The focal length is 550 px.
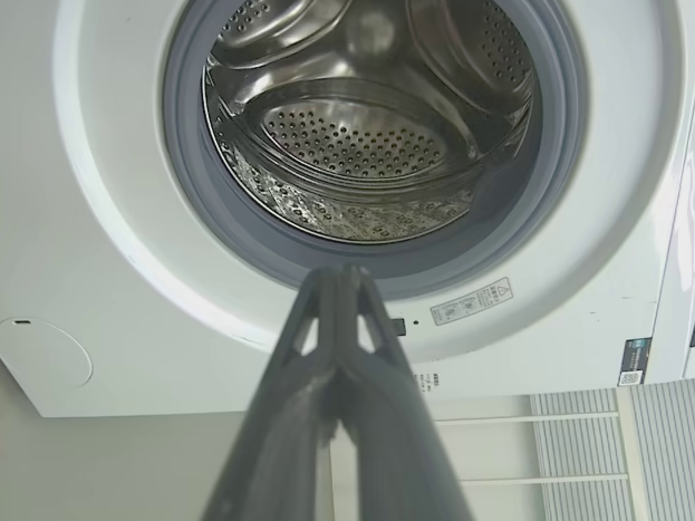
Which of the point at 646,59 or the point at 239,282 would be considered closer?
the point at 646,59

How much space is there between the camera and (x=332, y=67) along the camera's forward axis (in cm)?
80.0

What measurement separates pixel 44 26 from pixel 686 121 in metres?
0.49

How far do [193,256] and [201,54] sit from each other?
0.638 ft

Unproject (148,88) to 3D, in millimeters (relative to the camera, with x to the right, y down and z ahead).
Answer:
(-162, -140, 445)

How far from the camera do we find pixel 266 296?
562 mm

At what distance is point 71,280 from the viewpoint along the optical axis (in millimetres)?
550

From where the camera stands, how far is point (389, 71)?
0.79m

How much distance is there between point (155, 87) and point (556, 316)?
0.41 meters

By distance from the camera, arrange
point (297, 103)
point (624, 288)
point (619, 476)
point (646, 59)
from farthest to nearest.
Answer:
point (619, 476)
point (297, 103)
point (624, 288)
point (646, 59)

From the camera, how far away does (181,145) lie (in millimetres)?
474

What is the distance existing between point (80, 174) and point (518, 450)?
1.67 meters

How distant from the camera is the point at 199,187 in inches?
19.54

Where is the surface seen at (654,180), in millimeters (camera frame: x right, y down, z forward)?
(250, -66, 445)

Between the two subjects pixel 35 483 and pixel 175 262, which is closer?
pixel 175 262

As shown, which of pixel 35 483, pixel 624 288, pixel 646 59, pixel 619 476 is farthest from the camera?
pixel 619 476

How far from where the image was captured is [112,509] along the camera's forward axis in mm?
853

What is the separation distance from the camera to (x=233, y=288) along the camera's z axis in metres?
0.56

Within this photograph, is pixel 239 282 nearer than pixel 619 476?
Yes

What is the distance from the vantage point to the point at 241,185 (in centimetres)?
53.2

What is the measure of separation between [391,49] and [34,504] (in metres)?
0.77

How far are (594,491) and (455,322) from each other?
144.3cm

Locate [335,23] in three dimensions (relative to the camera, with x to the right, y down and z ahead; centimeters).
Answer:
(-1.8, -33.1, 76.3)
